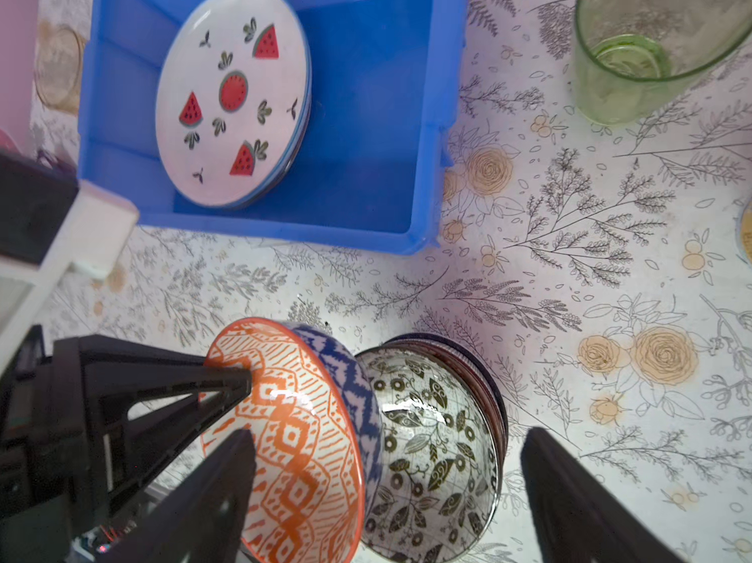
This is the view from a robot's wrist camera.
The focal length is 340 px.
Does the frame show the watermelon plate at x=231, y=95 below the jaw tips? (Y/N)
N

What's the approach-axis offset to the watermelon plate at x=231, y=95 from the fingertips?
around 0.320 m

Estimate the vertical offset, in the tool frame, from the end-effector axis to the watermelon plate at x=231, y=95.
up 0.072 m

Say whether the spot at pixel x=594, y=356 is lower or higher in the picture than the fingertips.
higher

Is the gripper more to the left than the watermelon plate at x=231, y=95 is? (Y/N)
N

